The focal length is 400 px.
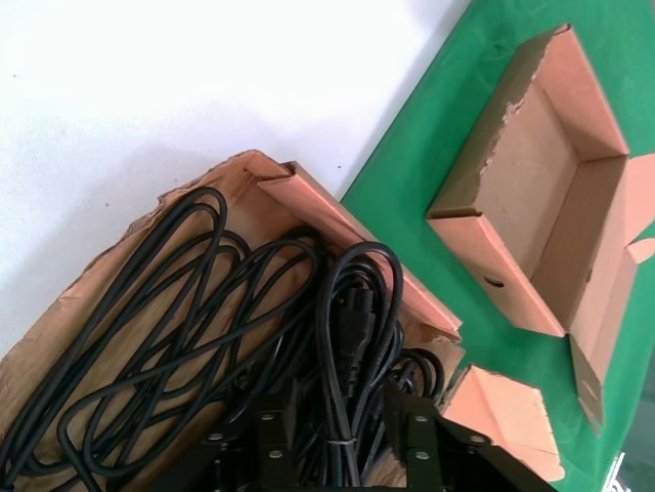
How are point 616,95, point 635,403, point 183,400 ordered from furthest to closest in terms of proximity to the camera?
point 635,403 → point 616,95 → point 183,400

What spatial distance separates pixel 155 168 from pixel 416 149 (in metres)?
0.210

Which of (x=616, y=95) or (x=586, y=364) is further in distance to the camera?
(x=616, y=95)

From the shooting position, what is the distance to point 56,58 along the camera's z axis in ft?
0.671

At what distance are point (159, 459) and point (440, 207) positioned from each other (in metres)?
0.267

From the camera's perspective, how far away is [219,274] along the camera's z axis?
0.243 m

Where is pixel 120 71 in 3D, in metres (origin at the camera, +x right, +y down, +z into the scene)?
(-0.117, -0.098, 0.221)

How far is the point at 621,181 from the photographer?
1.498 ft

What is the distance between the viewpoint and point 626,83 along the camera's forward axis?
0.583 metres

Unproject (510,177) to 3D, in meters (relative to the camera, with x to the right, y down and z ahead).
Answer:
(0.190, -0.073, 0.419)

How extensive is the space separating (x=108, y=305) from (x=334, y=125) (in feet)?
0.654

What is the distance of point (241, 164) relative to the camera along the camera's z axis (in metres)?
0.230

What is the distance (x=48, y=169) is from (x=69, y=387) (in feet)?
0.354

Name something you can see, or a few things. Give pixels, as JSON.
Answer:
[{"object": "coiled black power cord", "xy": [354, 338]}]

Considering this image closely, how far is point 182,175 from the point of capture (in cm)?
23.9

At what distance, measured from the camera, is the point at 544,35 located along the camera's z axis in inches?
15.48

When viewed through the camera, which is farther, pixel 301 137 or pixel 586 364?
pixel 586 364

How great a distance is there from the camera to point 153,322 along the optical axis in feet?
0.725
